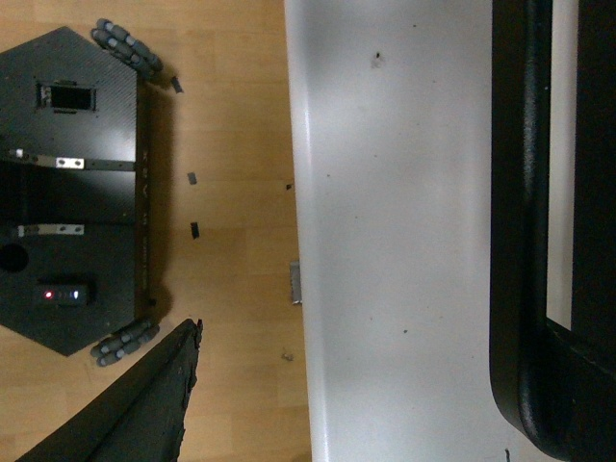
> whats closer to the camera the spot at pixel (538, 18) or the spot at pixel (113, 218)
the spot at pixel (538, 18)
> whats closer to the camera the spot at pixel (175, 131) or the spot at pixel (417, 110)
the spot at pixel (417, 110)
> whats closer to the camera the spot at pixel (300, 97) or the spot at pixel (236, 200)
the spot at pixel (300, 97)
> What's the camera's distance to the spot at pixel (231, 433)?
about 1.006 m
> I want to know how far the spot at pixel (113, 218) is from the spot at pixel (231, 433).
about 0.629 m
